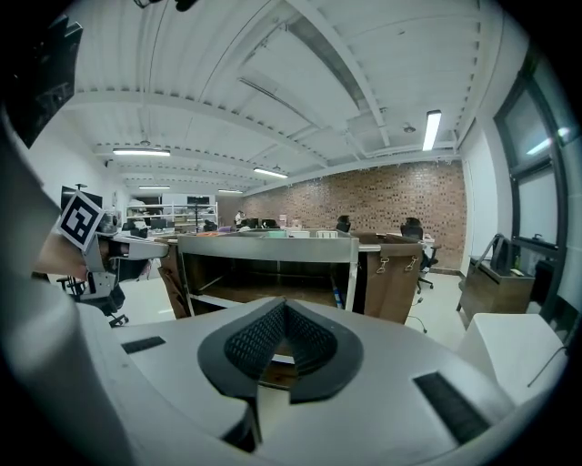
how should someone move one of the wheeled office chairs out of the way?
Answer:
hold it by the backrest and roll it slowly, watching for cables on the floor.
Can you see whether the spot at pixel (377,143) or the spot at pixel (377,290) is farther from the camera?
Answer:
spot at pixel (377,143)
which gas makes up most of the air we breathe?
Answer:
nitrogen
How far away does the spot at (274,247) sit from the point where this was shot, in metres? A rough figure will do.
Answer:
0.4
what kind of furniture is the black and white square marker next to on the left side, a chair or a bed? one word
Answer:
chair
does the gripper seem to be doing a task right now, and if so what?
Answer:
no clear task, gripper looks empty
